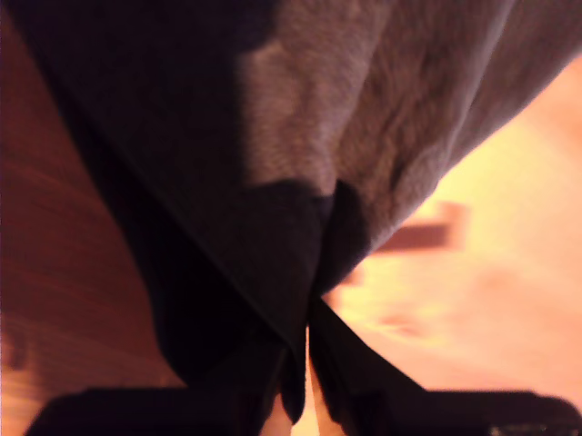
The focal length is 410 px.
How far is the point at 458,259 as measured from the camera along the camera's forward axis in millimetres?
170

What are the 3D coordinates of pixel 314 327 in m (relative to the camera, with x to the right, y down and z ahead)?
(0.005, 0.029, 0.108)

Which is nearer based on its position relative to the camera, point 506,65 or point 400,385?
point 400,385

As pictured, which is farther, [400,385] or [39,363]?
[39,363]

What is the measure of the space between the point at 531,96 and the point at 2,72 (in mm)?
171

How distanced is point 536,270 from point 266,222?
0.121 metres

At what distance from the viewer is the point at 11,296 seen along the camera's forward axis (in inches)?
5.70

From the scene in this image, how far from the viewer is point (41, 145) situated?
0.131 meters

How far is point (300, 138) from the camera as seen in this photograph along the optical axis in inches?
5.24

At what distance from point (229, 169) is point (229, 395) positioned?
0.090 metres

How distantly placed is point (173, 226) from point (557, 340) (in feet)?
0.593

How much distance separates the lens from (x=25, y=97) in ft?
0.413

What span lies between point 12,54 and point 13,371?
0.113 metres

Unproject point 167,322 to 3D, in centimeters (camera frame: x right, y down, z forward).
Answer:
(-4.6, 3.7, 14.9)

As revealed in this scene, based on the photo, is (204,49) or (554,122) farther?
(554,122)

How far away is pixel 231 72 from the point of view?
12.7 centimetres

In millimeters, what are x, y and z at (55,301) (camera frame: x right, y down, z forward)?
(-85, 30, 148)

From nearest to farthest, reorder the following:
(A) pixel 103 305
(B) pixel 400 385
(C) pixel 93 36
(B) pixel 400 385 < (C) pixel 93 36 < (A) pixel 103 305

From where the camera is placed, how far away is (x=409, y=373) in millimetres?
186

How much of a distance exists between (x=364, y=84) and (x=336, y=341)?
81 millimetres

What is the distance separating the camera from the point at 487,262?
0.172m

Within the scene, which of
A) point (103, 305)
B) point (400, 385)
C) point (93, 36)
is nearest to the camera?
point (400, 385)

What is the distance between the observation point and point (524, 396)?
0.186 feet
